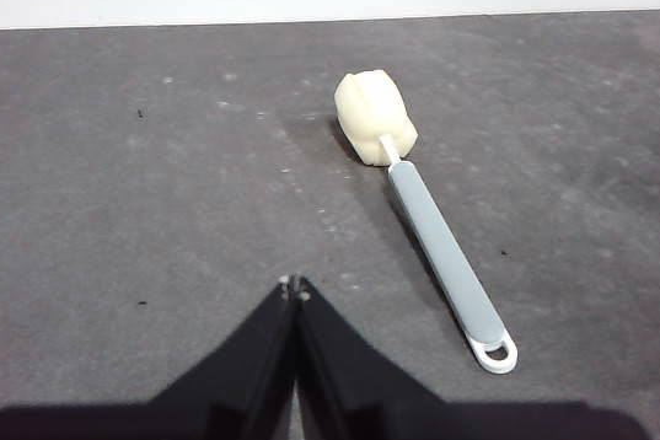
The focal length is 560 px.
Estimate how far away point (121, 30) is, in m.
0.71
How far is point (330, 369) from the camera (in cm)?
8.8
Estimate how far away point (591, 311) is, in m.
0.31
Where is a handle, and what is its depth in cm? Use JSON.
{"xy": [486, 333], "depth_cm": 27.8}
